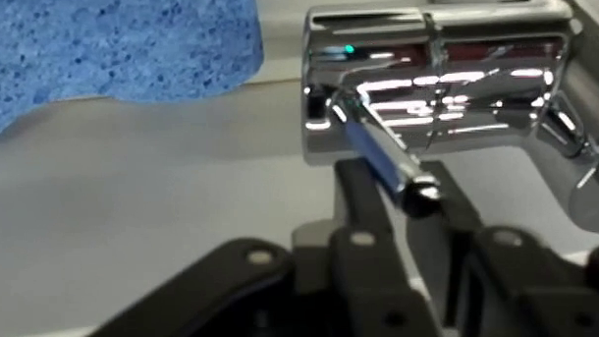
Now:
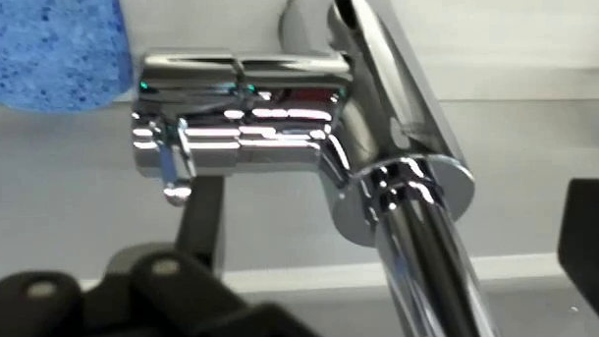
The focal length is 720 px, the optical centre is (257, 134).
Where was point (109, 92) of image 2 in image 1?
[241, 72]
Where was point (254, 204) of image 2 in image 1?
hidden
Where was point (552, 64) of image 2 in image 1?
out of view
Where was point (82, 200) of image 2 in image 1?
[221, 205]
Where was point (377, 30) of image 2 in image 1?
out of view
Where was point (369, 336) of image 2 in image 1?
out of view
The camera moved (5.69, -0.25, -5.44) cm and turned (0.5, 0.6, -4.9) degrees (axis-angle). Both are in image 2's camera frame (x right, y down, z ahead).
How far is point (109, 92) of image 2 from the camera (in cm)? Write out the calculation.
Match in image 1: (241, 72)
Lens distortion: small
With the camera's turn undone = (241, 72) rotated by (-0.5, -0.6, 4.9) degrees = (239, 77)
Parallax in x = 239 - 109 = 130 px
Pixels from centre = 239 - 257 = -18 px
Depth = (focal length · move right - pixels from centre · move ahead) / parallax = (720 · 5.69 - (-18) · (-5.44)) / 130 = (4096.8 - 97.92) / 130 = 3998.88 / 130 = 30.8 cm
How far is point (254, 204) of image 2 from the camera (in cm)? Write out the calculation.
Match in image 1: hidden, so can't triangulate
Depth ≈ 31.3 cm
